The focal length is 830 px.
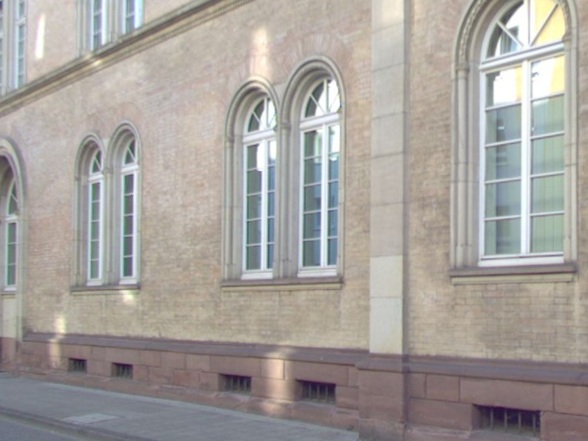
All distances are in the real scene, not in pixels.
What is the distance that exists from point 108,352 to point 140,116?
3.95 metres

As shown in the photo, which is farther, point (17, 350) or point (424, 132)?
point (17, 350)

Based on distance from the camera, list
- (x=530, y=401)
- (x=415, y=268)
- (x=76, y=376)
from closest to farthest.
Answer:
(x=530, y=401)
(x=415, y=268)
(x=76, y=376)

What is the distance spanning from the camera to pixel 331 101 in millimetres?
10885

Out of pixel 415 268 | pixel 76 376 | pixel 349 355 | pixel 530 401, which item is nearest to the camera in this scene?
pixel 530 401

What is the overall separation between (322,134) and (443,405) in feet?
13.9

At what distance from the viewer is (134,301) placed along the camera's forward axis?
14.6 meters

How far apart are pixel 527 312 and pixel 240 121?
6.26 m

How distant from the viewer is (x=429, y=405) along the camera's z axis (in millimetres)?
8265

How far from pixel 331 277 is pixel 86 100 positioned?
7982mm

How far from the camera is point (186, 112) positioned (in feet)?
44.4

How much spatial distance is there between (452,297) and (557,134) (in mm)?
1881

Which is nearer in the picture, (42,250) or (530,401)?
(530,401)

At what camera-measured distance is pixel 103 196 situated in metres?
15.8

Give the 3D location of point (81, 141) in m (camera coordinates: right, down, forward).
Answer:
(-3.85, -1.39, 16.68)

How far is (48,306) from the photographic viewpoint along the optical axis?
1764 centimetres

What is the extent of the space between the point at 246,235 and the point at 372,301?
326 cm

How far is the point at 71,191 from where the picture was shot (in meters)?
17.0

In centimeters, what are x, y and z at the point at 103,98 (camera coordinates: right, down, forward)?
(-332, -209, 1604)

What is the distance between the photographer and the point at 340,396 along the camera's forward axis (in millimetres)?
9957

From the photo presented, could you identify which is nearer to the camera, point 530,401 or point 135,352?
point 530,401

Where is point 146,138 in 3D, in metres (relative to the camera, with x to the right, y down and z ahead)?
(-2.36, -1.30, 14.58)

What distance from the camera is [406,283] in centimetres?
872
